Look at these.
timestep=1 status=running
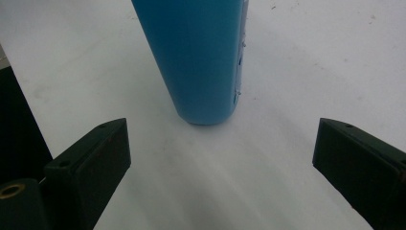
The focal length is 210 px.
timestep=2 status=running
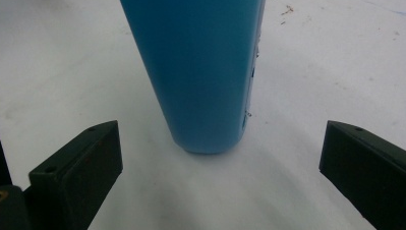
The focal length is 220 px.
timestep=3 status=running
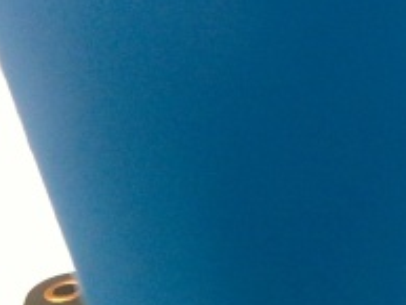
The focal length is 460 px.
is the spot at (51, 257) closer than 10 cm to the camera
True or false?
False.
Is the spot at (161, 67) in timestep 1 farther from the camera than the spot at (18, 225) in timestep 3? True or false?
False.
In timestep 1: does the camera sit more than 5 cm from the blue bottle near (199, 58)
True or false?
True.
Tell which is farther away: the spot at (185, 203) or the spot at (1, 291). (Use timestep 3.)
The spot at (1, 291).
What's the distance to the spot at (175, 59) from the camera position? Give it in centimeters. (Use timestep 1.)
8.5 cm.
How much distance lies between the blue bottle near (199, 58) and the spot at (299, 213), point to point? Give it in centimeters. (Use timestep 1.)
10.7 cm.
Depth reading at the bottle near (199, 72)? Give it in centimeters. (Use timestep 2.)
7.0 cm.
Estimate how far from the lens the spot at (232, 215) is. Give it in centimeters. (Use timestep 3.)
4.1 cm.
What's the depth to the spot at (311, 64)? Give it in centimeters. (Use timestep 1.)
16.6 cm.
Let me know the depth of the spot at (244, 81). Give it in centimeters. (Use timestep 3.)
3.5 cm.
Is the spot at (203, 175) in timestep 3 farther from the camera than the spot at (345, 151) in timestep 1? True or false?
False.
